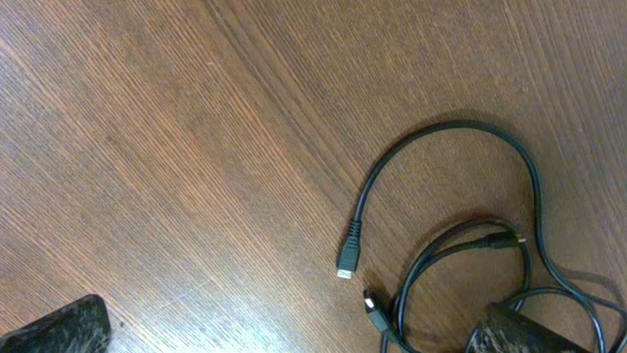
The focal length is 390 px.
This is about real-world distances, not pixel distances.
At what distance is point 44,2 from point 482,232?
33.5 cm

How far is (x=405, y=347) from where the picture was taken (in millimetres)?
308

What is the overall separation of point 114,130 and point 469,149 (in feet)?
0.81

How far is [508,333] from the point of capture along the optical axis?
85 mm

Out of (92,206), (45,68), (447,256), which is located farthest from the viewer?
(447,256)

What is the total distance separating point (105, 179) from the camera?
0.24m

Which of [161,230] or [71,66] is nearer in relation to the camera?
[71,66]

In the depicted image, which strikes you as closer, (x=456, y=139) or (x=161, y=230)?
(x=161, y=230)

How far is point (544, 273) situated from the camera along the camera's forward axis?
0.33m

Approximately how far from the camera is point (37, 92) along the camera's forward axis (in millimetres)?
223

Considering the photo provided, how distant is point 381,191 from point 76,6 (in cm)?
22.5

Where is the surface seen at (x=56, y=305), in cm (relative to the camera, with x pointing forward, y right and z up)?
(25.6, -17.8, -8.9)

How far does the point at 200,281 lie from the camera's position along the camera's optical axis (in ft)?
0.90

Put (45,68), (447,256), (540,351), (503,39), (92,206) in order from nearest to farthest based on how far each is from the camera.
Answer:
(540,351), (45,68), (92,206), (503,39), (447,256)

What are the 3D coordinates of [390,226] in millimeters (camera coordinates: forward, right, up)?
(292, 58, -38)

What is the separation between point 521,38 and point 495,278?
0.19 m

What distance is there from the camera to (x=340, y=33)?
0.819ft

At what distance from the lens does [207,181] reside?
256 millimetres

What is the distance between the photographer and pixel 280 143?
260 millimetres

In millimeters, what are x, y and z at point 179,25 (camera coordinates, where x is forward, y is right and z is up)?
(229, -81, 91)

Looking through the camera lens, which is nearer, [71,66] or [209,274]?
[71,66]

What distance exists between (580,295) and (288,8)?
344 millimetres

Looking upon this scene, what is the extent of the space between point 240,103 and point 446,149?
152 mm
